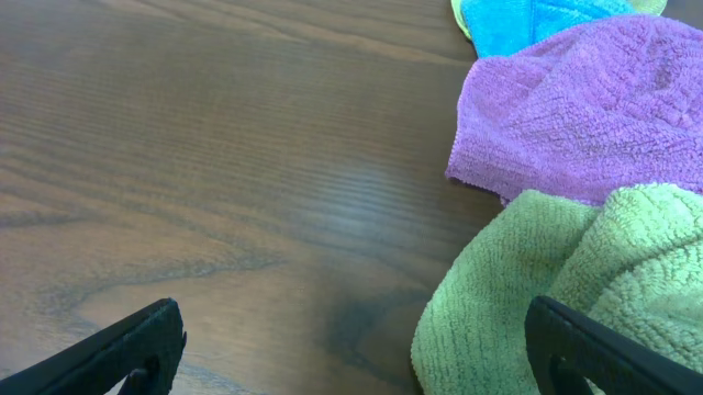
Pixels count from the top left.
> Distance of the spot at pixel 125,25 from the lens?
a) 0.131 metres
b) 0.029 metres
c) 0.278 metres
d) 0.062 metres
c) 0.278 metres
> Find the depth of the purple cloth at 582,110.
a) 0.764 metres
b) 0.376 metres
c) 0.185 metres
c) 0.185 metres
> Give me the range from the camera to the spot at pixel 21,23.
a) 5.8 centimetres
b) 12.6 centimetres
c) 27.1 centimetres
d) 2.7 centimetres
c) 27.1 centimetres
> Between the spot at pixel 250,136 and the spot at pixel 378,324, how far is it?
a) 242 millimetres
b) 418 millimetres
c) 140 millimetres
c) 140 millimetres
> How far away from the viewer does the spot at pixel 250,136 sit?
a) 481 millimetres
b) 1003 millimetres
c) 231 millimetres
c) 231 millimetres
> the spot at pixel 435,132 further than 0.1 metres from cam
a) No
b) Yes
b) Yes
